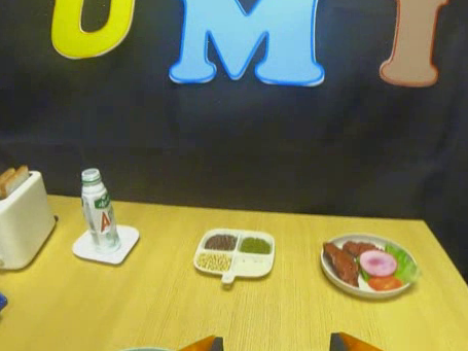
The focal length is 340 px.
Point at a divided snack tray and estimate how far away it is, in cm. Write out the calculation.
Pixel: (231, 259)
Edges: (195, 252), (273, 261)
Apparent size = √((273 - 195)² + (261 - 252)²) = 79 px
Physical size ≈ 16.5 cm
Depth = focal length × physical size / apparent size = 340 × 16.5 / 79 = 71.0 cm
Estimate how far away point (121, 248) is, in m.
0.688
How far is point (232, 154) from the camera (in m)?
0.813
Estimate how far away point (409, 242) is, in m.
0.789
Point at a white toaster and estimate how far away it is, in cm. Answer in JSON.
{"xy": [11, 223], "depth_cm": 54.1}
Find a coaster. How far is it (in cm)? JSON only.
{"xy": [84, 249], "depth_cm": 66.9}
